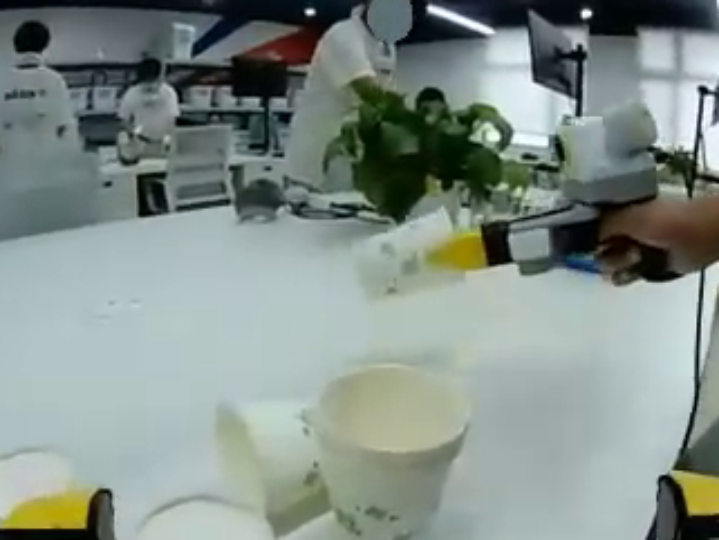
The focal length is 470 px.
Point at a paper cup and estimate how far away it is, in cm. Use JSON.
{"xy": [393, 267], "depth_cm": 38.5}
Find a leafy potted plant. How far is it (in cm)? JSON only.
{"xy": [406, 151], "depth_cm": 81.7}
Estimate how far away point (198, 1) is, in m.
4.91
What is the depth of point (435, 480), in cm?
20.3
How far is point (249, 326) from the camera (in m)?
0.53
